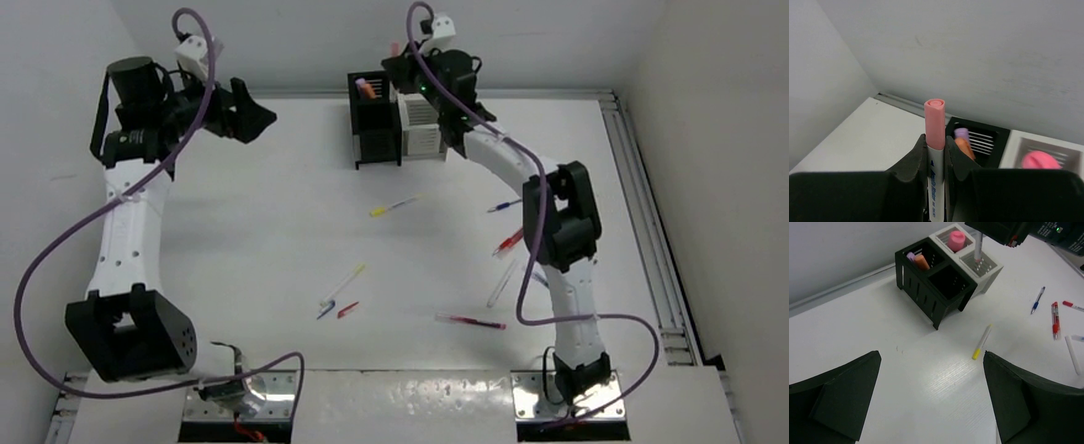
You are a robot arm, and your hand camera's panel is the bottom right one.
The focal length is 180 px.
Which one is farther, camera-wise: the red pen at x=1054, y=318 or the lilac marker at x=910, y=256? The red pen
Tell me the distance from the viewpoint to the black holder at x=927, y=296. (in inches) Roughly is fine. Roughly 17 in
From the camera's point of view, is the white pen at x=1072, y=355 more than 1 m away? Nope
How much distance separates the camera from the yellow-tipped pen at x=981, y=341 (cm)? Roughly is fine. Roughly 52 cm
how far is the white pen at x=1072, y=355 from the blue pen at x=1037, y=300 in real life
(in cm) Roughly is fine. Roughly 21 cm
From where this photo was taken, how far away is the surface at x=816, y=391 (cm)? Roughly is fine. Roughly 7 cm
